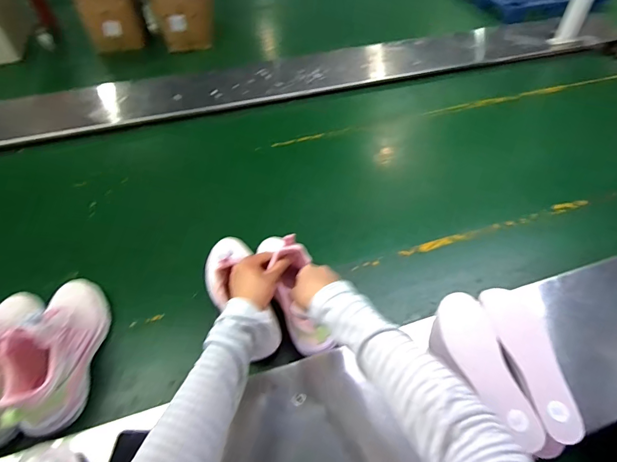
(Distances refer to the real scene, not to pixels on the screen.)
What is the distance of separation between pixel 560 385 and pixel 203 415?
47.9 cm

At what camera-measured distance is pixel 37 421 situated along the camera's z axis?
527 mm

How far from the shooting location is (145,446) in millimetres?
413

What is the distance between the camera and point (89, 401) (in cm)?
59.7

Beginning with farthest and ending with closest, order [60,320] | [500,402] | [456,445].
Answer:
[60,320]
[500,402]
[456,445]

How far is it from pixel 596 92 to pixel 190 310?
1.383 m

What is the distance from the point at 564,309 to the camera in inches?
24.80

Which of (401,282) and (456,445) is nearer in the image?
(456,445)

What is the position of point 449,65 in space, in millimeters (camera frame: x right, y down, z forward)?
(557, -651, 1425)

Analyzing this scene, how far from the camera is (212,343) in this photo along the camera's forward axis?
505 millimetres

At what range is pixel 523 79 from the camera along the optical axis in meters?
1.462

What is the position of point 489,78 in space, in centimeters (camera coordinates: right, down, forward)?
(75.2, -63.5, 149.4)

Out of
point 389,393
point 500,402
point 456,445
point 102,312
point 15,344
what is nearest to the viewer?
point 456,445

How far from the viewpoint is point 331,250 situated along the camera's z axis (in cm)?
76.9

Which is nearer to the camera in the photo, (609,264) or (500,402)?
(500,402)

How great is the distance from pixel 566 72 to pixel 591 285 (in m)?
1.130

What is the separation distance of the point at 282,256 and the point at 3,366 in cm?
41.7

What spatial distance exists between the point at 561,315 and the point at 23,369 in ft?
2.781

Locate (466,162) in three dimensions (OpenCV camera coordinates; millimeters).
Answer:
(476, -206, 1083)

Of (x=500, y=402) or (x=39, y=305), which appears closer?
(x=500, y=402)

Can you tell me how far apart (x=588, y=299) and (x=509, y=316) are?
195 millimetres

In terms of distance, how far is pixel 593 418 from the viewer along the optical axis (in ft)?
1.669

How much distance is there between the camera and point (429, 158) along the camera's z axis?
107.6 cm
